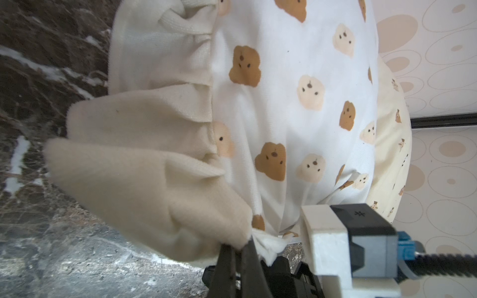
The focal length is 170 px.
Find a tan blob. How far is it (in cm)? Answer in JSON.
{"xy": [246, 73], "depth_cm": 12.8}
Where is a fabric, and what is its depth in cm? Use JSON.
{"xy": [393, 132], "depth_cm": 36.9}
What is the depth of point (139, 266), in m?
0.170
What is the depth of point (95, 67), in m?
0.146
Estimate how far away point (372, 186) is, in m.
0.366
